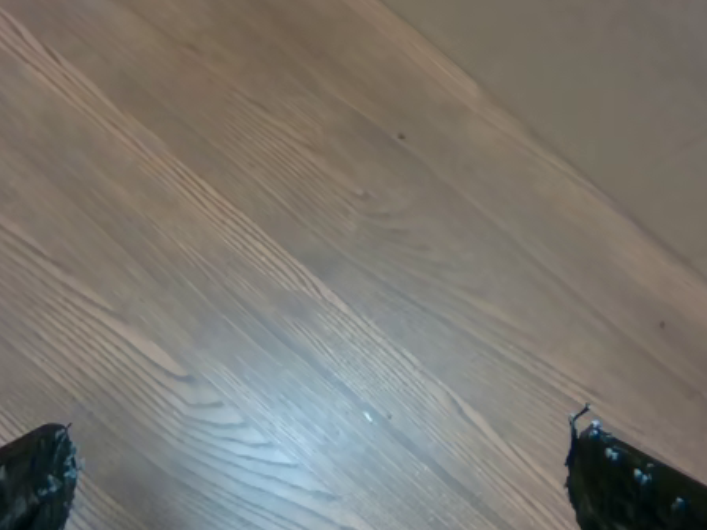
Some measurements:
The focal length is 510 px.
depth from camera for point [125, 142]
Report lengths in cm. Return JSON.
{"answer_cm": 52.9}
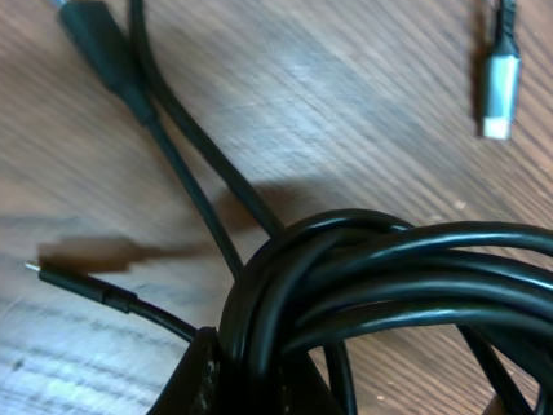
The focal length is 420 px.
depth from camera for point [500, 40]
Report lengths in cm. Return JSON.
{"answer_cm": 14.8}
